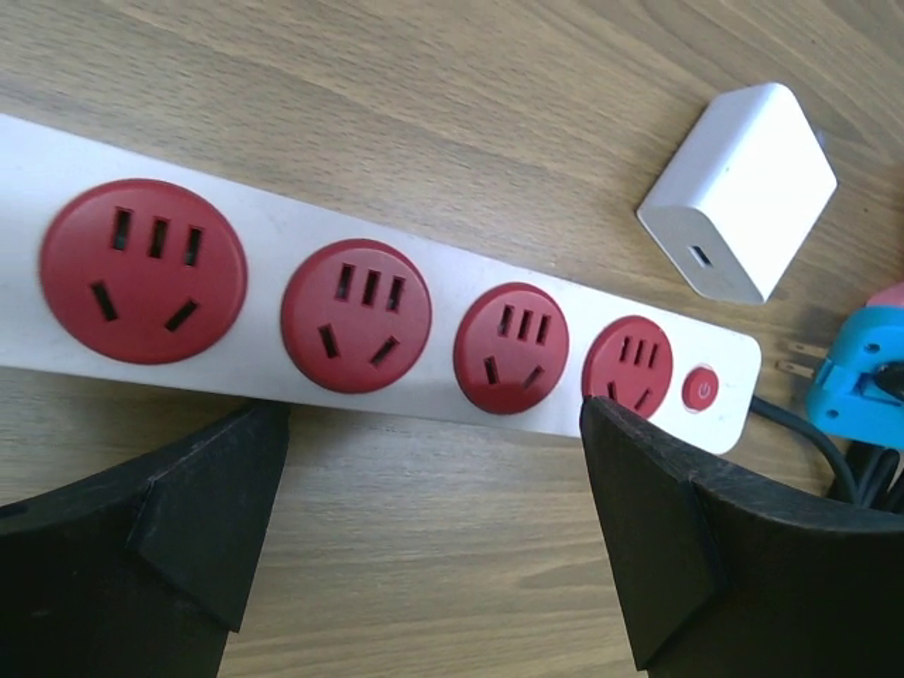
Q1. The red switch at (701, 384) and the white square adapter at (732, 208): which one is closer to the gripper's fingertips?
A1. The red switch

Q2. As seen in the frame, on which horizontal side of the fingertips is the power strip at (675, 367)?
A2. Right

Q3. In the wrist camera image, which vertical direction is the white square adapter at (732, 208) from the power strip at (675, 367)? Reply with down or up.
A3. Up

